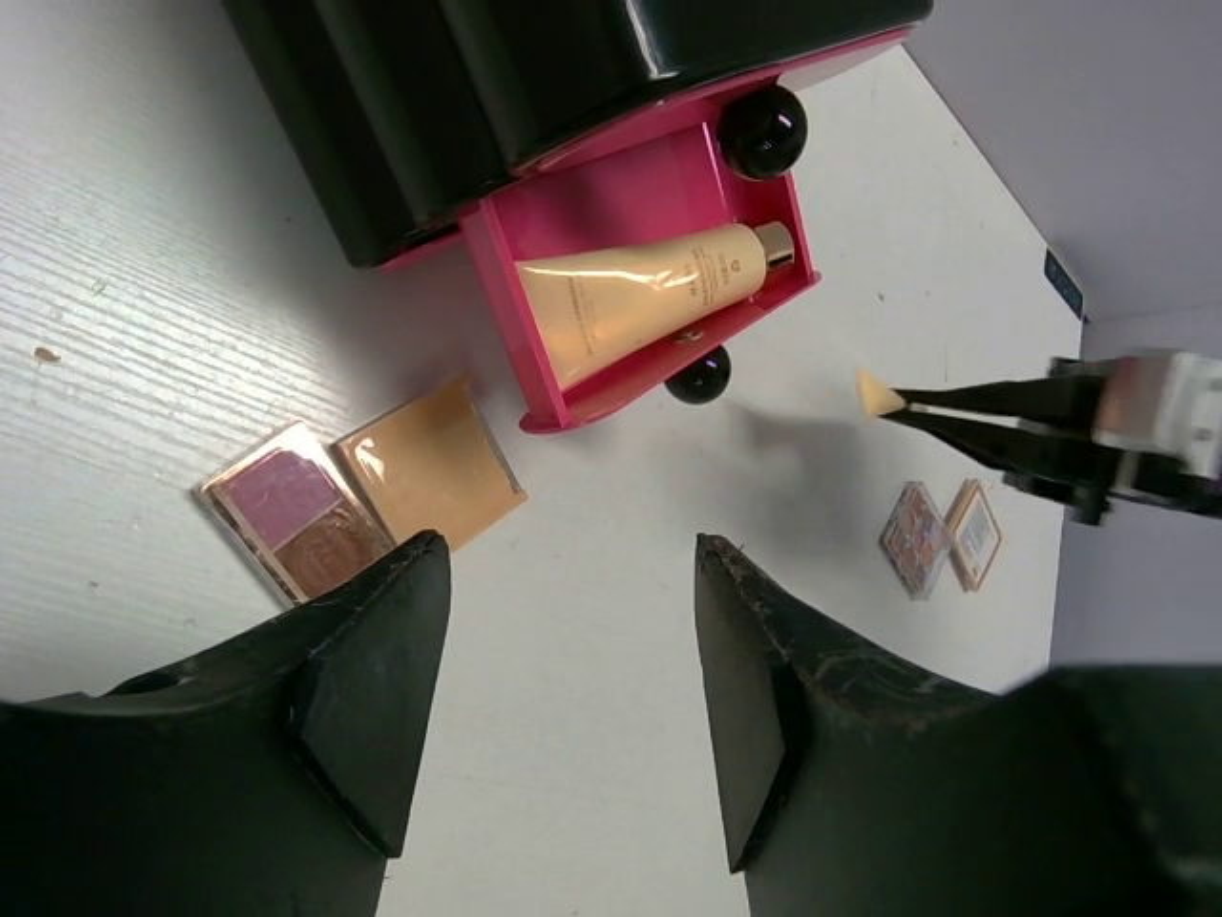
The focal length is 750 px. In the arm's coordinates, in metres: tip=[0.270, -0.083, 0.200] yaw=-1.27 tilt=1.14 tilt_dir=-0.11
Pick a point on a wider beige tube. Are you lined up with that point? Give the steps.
Wider beige tube: at (604, 304)
Going straight down, the gripper lands at: (273, 542)
Error right in the picture ~ 0.083 m
Error up in the picture ~ 0.088 m
Picture right, in the arm's axes = (cos(yaw), sin(yaw)) = (cos(-1.27), sin(-1.27)) = (0.296, -0.955)
Picture up, in the arm's axes = (-sin(yaw), cos(yaw)) = (0.955, 0.296)
Move = error right * picture right + error up * picture up = 0.083 * (0.296, -0.955) + 0.088 * (0.955, 0.296) = (0.109, -0.053) m
Target = tip + move = (0.270, -0.083) + (0.109, -0.053) = (0.379, -0.136) m
Distance to move = sqrt(0.109**2 + (-0.053)**2) = 0.121 m
Lined up (within 0.02 m)? 0.121 >= 0.02, so no
